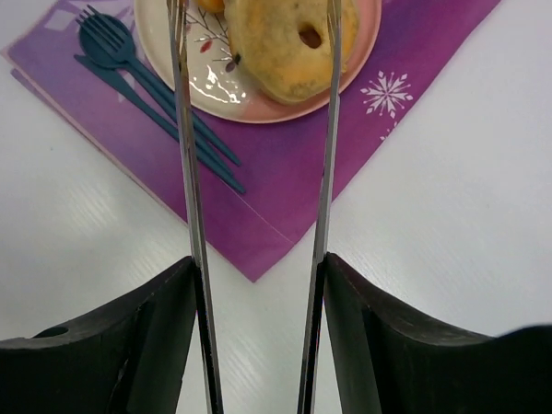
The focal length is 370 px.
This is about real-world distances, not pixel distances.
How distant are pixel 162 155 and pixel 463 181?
26.2 centimetres

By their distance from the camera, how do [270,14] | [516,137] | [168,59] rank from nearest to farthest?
[270,14], [168,59], [516,137]

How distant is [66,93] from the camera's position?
30.7 cm

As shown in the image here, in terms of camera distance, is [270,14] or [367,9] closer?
[270,14]

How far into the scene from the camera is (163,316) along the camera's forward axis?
0.10 meters

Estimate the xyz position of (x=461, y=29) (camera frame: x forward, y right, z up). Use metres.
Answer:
(0.311, 0.158, 0.151)

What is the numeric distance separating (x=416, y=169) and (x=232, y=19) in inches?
7.64

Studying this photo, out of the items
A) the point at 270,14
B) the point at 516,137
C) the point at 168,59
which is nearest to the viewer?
the point at 270,14

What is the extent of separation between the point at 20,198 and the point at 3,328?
4.37 inches

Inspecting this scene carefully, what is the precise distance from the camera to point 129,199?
30.8 cm

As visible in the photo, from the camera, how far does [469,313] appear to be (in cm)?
31.6

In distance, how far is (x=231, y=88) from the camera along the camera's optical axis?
0.31 m

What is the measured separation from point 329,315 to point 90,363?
0.295ft

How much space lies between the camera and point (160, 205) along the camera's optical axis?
30.8cm

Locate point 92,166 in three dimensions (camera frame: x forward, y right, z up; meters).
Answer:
(0.308, -0.156, 0.035)

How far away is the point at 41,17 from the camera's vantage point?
1.016ft

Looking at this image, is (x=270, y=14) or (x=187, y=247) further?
(x=187, y=247)

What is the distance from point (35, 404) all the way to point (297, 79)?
0.874 ft

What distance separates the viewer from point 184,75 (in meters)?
0.31

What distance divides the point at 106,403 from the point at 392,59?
323 millimetres

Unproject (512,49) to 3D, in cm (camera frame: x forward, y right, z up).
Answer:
(33.1, 21.5, 14.3)

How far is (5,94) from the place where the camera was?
1.012 ft

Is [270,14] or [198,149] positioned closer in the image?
[270,14]
